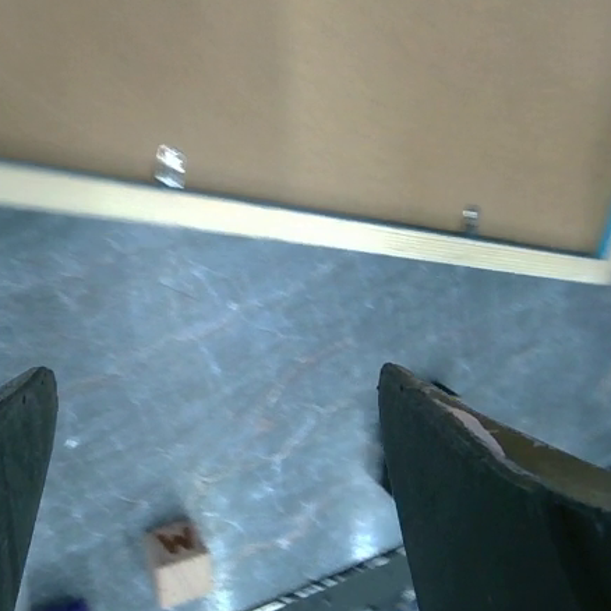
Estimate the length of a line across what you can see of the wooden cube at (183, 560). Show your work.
Real size ≈ 3.1 cm
Opposite edges: (150, 569), (208, 554)
Size in the image = sqrt((208 - 150)^2 + (569 - 554)^2) = 60 px
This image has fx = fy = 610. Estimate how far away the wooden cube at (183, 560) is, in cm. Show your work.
Depth = focal length * real size / size in the image = 610 * 3.1 / 60 = 31.5 cm
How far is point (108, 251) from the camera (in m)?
0.275
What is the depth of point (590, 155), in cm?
35.7
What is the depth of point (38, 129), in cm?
24.5
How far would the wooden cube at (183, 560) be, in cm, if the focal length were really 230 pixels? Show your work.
Depth = focal length * real size / size in the image = 230 * 3.1 / 60 = 11.9 cm
